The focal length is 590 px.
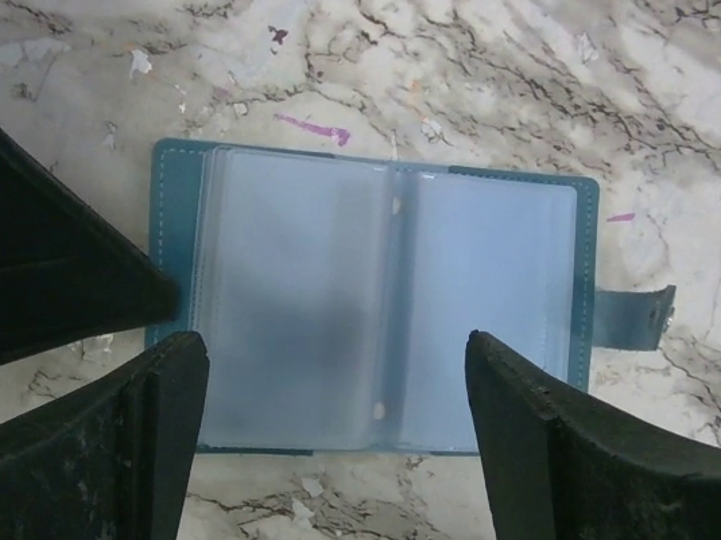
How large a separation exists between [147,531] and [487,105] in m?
0.175

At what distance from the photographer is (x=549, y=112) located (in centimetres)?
21.8

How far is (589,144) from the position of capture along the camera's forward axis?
0.728 ft

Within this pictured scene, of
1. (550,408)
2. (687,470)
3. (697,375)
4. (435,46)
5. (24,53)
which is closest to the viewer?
(687,470)

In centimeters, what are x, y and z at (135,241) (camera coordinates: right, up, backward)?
(-7.5, 0.9, -19.3)

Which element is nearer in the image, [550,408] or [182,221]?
[550,408]

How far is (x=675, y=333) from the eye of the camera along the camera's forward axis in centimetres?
23.4

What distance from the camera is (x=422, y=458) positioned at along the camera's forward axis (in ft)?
0.709

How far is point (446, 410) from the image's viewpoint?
8.48 inches

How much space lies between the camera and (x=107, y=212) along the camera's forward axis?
7.50 inches

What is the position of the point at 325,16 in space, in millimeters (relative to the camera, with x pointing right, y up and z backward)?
(-12, 87, -201)

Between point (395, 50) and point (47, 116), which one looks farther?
point (395, 50)

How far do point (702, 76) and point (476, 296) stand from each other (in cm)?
12.7

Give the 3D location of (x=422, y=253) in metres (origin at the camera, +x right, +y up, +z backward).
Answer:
(0.022, 0.006, -0.211)

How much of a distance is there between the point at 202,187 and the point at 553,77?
0.440 ft

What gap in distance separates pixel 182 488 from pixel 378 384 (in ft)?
0.307

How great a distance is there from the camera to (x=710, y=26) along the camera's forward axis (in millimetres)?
229

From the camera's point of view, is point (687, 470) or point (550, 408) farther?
point (550, 408)

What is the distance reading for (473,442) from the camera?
0.218 m

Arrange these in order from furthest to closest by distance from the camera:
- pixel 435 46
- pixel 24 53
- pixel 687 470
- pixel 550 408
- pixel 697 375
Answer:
pixel 697 375 > pixel 435 46 > pixel 24 53 > pixel 550 408 > pixel 687 470

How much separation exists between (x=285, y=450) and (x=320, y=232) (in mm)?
78

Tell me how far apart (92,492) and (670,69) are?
24.1 centimetres

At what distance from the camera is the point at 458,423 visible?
8.53 inches
